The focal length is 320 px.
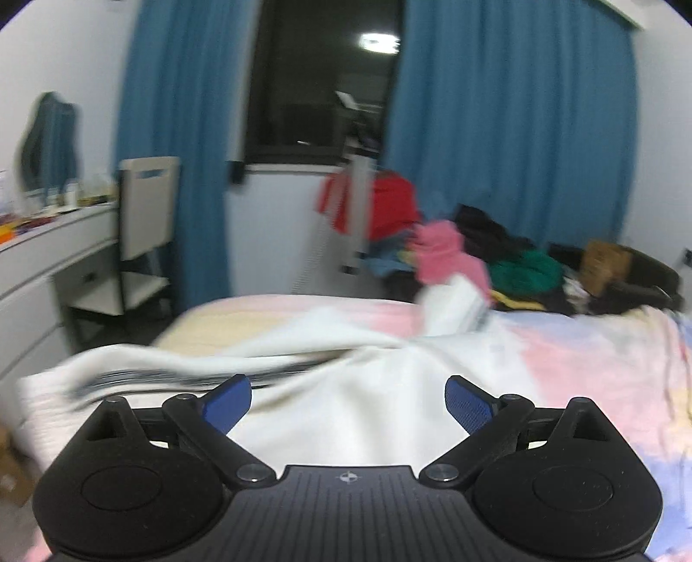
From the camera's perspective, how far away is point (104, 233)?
1010mm

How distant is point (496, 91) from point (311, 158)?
3.476 feet

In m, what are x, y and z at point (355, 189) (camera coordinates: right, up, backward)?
(0.033, 0.372, -1.059)

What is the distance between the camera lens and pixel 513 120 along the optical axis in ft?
4.421

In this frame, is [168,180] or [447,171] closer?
[168,180]

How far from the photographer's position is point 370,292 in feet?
5.416

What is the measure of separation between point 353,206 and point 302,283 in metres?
0.772

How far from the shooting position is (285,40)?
1.337m

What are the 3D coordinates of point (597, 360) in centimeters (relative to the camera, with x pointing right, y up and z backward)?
(48.2, -11.7, -47.5)

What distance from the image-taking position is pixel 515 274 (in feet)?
3.926

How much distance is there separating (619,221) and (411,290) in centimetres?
158.6

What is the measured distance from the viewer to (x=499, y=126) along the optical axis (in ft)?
4.524

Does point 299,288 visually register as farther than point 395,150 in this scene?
Yes

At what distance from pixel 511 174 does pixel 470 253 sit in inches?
23.09

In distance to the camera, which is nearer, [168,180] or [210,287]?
[168,180]

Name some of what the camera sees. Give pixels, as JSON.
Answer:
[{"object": "white counter", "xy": [48, 259]}]

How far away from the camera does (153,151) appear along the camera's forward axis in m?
1.389

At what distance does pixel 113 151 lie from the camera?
1333mm
